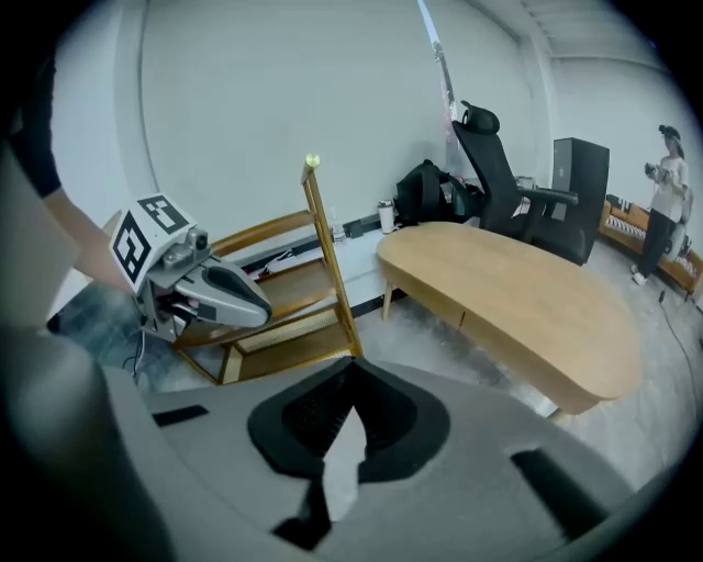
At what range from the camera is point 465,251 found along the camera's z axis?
53.1 centimetres

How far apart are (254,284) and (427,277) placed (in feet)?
1.453

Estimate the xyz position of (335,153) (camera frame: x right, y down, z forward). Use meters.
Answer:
(-0.095, -0.632, 0.731)

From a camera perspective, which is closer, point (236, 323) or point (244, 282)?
point (236, 323)

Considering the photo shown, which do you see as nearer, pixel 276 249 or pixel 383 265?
pixel 383 265

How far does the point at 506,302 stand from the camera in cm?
31.8

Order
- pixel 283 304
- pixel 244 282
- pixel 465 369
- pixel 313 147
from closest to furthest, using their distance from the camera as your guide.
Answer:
pixel 244 282 → pixel 283 304 → pixel 465 369 → pixel 313 147

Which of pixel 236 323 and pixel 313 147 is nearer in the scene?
pixel 236 323

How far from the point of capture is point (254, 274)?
30.12 inches

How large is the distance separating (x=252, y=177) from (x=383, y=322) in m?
1.025

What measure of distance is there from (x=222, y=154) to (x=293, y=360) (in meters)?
1.068

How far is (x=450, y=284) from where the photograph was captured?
1.371 feet

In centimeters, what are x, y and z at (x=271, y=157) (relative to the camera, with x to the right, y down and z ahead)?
(-38.5, -55.7, 63.1)

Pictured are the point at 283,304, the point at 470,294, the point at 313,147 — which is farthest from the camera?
the point at 313,147

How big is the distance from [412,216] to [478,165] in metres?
0.435

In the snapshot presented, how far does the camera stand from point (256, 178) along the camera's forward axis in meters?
0.646

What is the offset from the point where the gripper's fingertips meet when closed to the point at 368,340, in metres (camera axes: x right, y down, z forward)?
(0.085, 0.295, 0.744)

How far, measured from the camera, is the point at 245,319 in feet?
0.518

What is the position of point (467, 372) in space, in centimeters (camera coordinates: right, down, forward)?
(49.8, 42.6, 58.2)

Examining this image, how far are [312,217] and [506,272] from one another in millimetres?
581

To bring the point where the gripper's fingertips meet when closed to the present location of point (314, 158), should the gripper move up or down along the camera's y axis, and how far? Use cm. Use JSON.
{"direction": "up", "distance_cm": 29.6}

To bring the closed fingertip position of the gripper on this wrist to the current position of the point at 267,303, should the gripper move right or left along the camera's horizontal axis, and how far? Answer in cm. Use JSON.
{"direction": "left", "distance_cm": 9.5}

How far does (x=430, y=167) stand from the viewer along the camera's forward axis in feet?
2.375

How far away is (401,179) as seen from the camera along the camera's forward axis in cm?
92.5

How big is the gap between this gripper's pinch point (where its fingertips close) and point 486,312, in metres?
0.378

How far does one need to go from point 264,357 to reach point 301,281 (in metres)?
0.571

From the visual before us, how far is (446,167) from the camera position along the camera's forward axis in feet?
3.272
